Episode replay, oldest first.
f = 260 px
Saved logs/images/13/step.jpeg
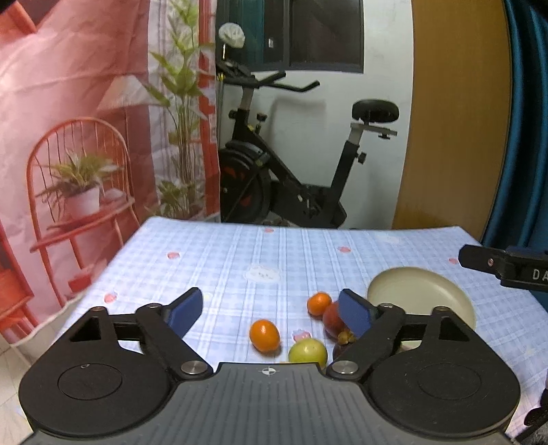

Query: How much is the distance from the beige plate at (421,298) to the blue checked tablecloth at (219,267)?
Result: 37.2 centimetres
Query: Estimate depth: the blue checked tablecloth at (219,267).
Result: 46.9 centimetres
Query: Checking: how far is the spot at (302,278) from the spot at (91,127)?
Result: 80.7 centimetres
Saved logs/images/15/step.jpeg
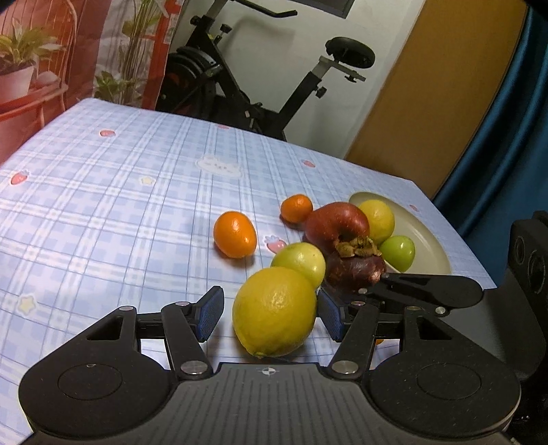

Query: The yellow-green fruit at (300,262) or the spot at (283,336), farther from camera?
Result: the yellow-green fruit at (300,262)
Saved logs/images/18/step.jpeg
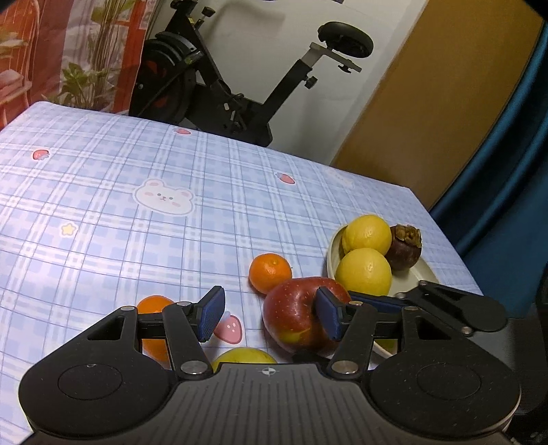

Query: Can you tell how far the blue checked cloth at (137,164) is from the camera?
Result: 27.2 centimetres
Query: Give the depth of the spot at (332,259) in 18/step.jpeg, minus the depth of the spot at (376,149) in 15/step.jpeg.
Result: -43.8 centimetres
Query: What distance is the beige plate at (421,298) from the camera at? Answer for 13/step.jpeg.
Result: 37.7 centimetres
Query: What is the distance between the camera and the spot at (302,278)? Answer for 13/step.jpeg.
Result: 44.6 centimetres
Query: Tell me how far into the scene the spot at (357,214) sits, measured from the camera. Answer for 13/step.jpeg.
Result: 142.8 centimetres
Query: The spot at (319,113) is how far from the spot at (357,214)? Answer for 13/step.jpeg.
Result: 61.1 centimetres
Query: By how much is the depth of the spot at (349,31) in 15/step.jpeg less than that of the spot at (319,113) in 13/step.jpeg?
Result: 35.5 centimetres
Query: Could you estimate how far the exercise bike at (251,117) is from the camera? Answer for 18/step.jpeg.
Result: 98.4 centimetres
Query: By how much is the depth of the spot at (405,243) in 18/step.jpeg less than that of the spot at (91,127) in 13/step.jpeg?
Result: 36.9 centimetres
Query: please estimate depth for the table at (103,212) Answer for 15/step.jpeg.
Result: 21.1 centimetres
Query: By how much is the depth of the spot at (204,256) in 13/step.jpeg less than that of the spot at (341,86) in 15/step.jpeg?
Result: 63.4 centimetres
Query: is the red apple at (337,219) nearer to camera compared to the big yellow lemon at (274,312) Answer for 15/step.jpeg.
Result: no
